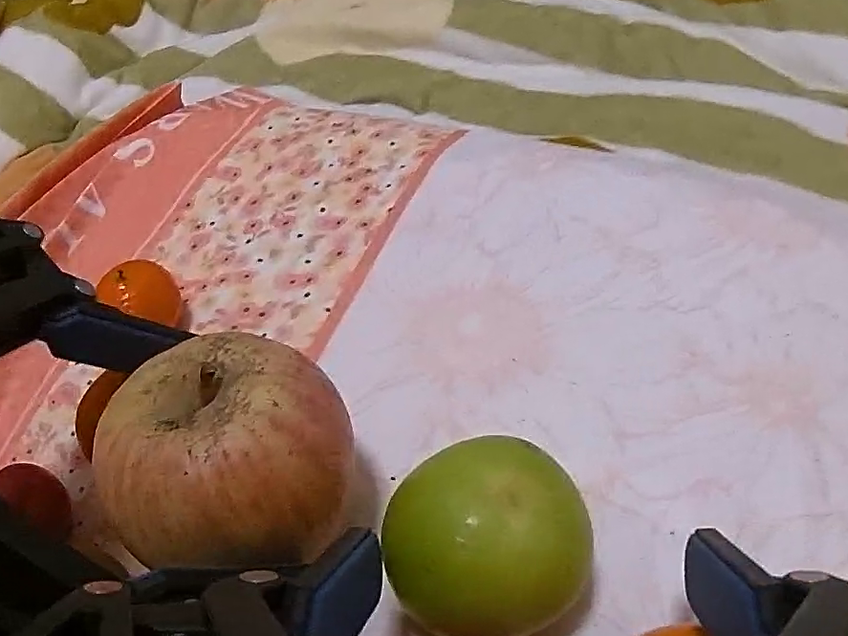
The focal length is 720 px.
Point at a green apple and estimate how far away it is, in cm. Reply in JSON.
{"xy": [488, 529], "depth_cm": 15.8}
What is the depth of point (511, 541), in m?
0.16
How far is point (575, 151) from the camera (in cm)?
30.9
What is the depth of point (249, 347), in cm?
17.6
